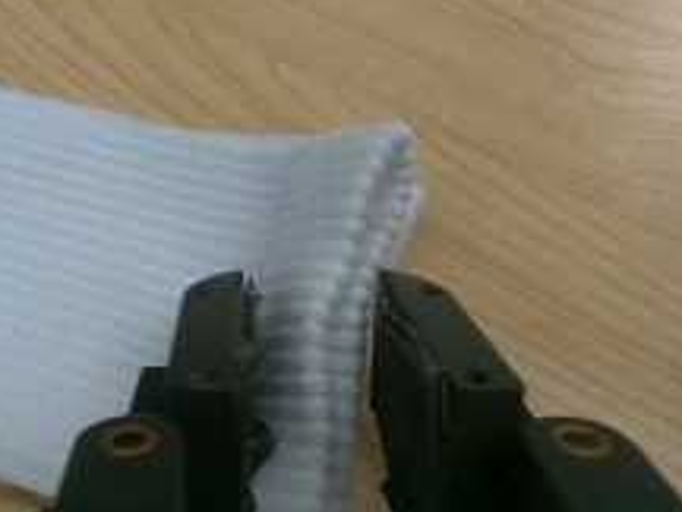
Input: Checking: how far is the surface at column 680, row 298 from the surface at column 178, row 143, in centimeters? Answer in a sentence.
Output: The actual distance between the surface at column 680, row 298 and the surface at column 178, row 143 is close to 9.6 cm.
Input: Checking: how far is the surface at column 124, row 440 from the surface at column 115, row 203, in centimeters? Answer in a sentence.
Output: The actual distance between the surface at column 124, row 440 and the surface at column 115, row 203 is close to 5.5 cm.
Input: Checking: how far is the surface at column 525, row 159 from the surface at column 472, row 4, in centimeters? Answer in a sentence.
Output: The actual distance between the surface at column 525, row 159 and the surface at column 472, row 4 is close to 4.4 cm.
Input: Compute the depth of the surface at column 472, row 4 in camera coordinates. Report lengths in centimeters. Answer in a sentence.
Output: The depth of the surface at column 472, row 4 is 16.8 cm.
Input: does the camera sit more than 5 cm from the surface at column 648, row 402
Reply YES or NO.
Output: YES
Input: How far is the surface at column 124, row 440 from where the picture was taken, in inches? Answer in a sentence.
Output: The z-distance from the camera to the surface at column 124, row 440 is 2.5 in.
